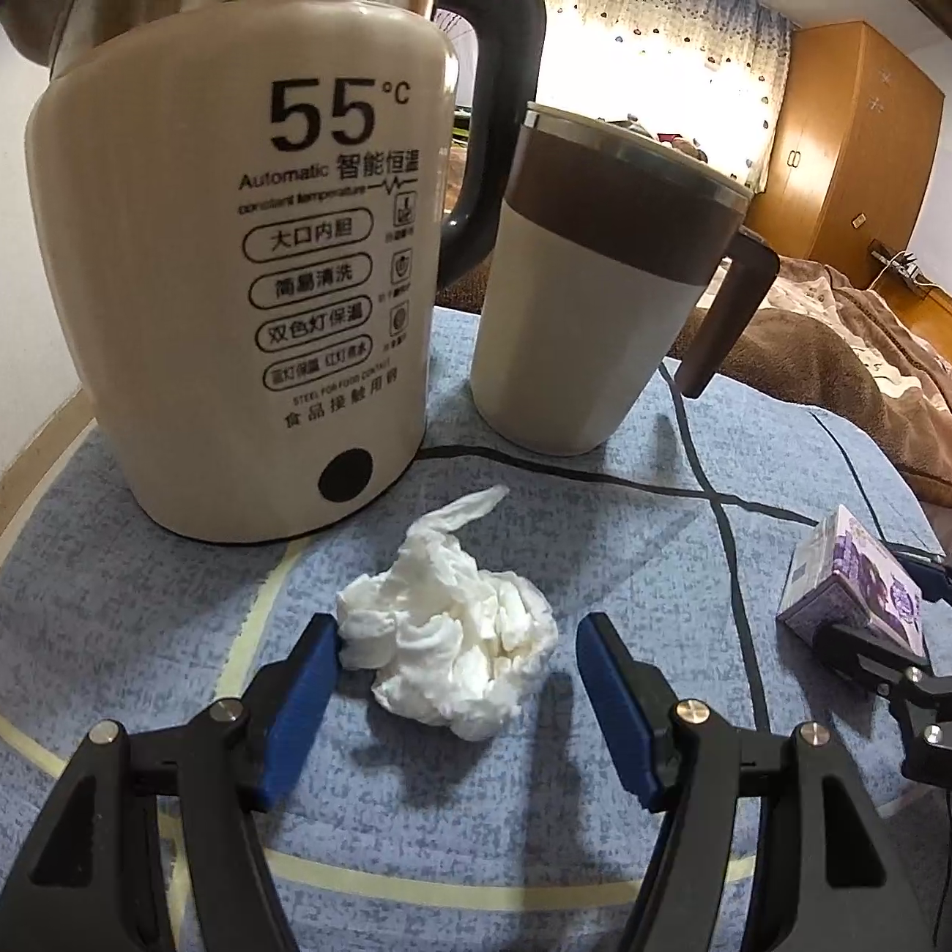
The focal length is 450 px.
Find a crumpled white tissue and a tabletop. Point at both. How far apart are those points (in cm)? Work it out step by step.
Crumpled white tissue: at (446, 638), depth ≈ 9.8 cm
Tabletop: at (98, 586), depth ≈ 11.6 cm
Gap in the image plane ≈ 12.0 cm
Depth gap = 11.6 − 9.8 = 1.8 cm
Distance = √(gap in the image plane² + depth gap²) = √(12.0² + 1.8²) = 12.1 cm
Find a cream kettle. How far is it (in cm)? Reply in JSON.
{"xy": [237, 279], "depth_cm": 8.0}
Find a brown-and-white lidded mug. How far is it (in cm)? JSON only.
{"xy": [603, 294], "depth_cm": 12.8}
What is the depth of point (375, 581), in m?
0.110
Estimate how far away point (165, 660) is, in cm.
10.6
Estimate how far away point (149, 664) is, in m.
0.104
